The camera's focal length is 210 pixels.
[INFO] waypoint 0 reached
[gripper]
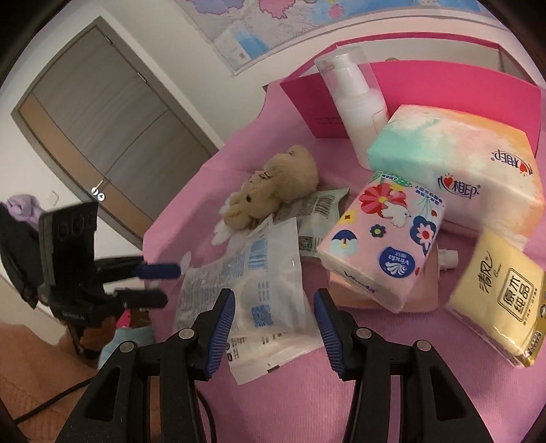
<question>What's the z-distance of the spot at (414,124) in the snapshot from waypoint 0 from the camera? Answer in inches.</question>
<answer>about 4.0 in</answer>
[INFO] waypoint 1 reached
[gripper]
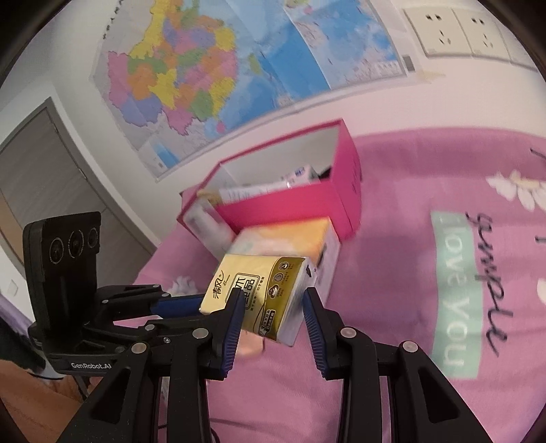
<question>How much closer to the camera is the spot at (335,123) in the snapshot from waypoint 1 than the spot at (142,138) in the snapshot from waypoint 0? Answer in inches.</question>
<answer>28.9 in</answer>
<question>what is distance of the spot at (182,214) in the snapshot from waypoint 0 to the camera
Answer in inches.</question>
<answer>about 13.8 in</answer>
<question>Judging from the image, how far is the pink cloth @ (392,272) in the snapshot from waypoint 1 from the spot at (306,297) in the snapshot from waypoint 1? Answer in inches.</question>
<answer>about 5.1 in</answer>
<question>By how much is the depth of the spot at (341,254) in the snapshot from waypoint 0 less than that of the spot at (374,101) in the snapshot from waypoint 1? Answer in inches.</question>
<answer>6.3 in</answer>
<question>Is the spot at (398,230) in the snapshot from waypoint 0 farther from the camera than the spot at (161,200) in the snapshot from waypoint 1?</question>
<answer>no</answer>
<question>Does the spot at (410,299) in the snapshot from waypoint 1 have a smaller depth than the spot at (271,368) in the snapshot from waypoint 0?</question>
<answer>no</answer>
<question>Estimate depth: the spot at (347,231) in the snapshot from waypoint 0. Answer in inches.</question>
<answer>about 4.0 in</answer>
